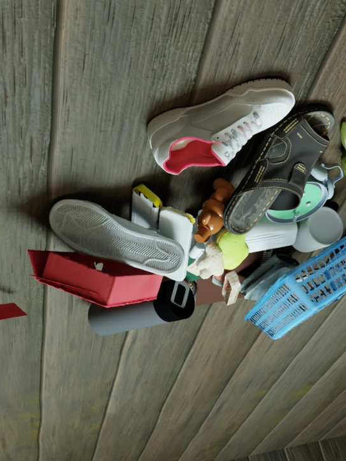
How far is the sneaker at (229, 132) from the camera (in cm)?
90.1
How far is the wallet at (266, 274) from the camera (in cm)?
133.1
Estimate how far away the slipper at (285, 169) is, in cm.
99.5
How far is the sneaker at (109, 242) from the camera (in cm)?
102.0
